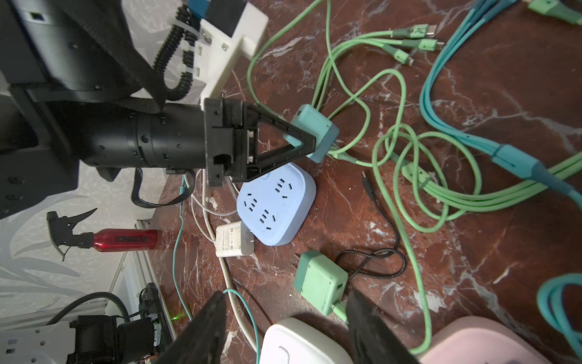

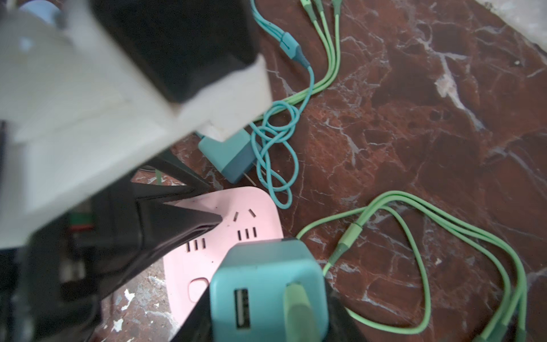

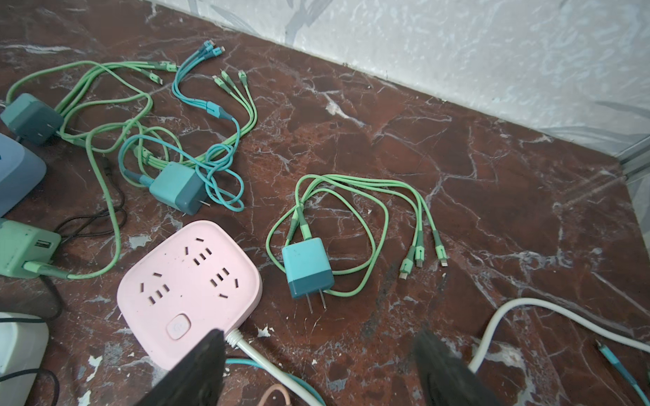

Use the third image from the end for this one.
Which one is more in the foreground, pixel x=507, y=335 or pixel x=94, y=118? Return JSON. {"result": "pixel x=507, y=335"}
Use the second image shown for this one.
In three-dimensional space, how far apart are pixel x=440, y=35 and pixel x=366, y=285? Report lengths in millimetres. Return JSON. {"result_mm": 260}
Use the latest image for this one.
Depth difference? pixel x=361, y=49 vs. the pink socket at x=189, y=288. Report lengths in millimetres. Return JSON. {"result_mm": 224}
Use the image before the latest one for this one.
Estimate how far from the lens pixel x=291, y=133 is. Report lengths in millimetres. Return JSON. {"result_mm": 186}
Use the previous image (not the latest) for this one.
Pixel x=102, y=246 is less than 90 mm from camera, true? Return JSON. {"result": true}
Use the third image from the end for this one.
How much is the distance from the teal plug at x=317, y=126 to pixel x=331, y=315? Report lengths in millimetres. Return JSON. {"result_mm": 185}
